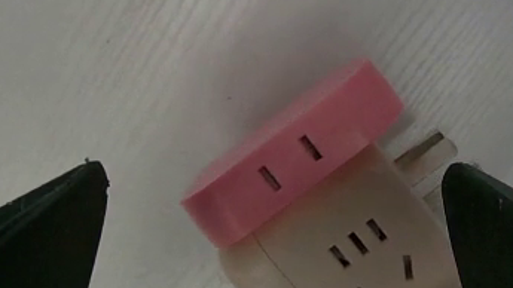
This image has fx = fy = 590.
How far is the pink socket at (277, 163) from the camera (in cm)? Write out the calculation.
True size ≈ 6.9 cm
Edges: (196, 223), (387, 82)
Size in the image = √((387 − 196)² + (223 − 82)²) = 237 px
Depth = focal length × true size / size in the image = 590 × 6.9 / 237 = 17.2 cm
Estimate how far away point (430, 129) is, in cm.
21.3
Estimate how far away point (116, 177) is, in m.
0.217
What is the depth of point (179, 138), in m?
0.215
